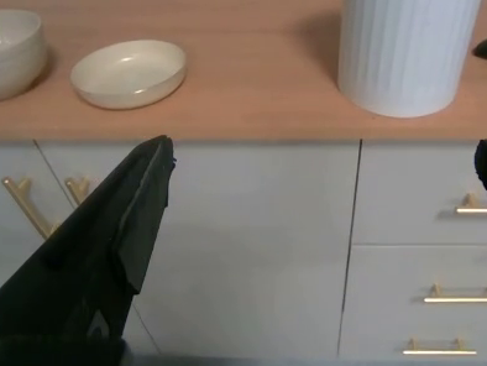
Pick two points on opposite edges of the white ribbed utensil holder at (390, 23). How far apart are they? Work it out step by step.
Physical span: about 13.3 cm
Edges: (341, 20), (473, 29)
Span in the image = sqrt((473 - 341)^2 + (29 - 20)^2) = 132 px
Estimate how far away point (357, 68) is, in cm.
43.8
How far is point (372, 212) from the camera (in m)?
0.545
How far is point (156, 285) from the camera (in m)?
0.706
